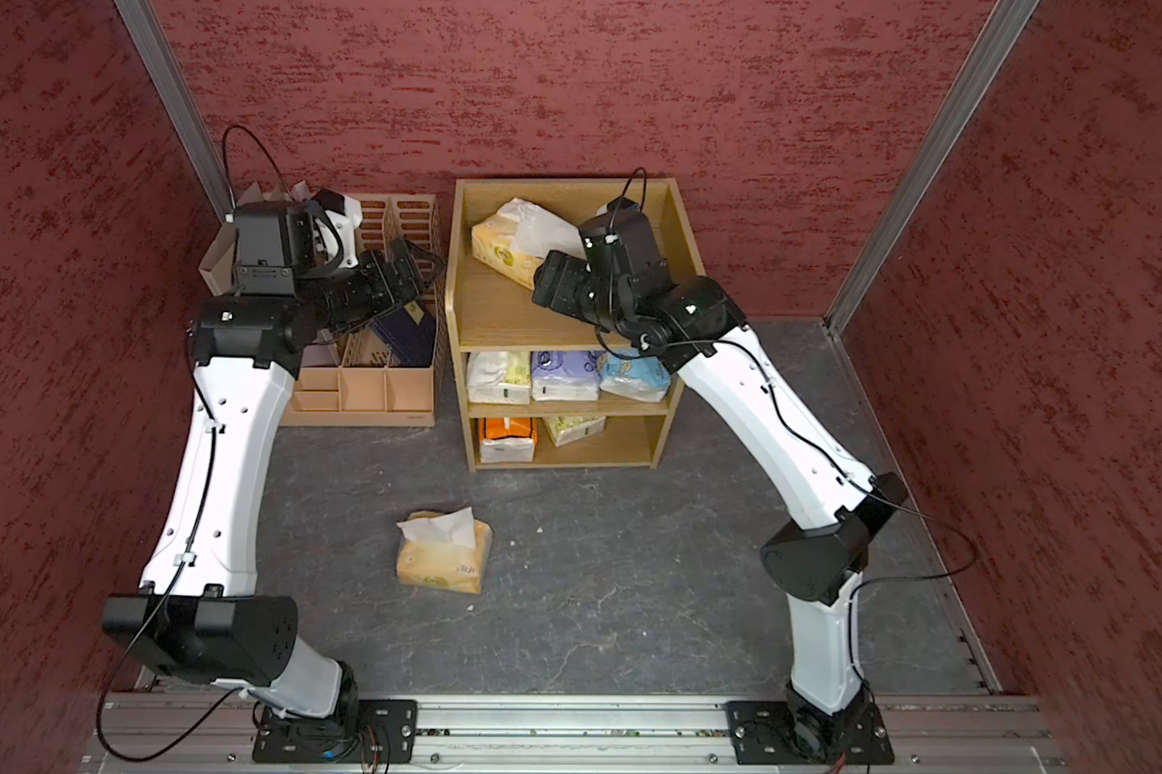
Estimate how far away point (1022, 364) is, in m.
0.805
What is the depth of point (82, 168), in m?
0.728
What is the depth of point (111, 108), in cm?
77.7
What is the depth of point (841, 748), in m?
0.691
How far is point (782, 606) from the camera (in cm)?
86.9
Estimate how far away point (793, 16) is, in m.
0.817
